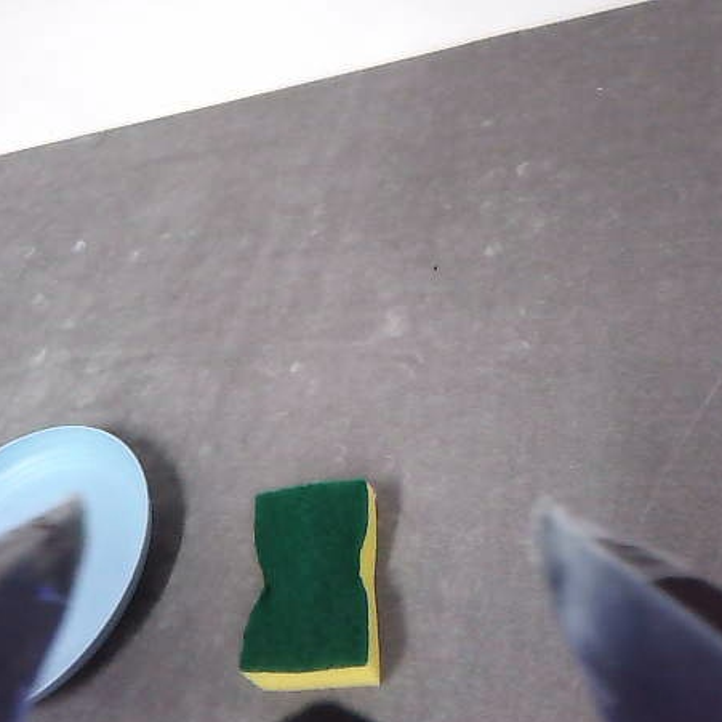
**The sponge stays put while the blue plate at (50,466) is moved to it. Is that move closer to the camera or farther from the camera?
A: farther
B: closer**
B

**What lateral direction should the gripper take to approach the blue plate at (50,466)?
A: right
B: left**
B

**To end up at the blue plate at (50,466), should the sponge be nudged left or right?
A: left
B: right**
A

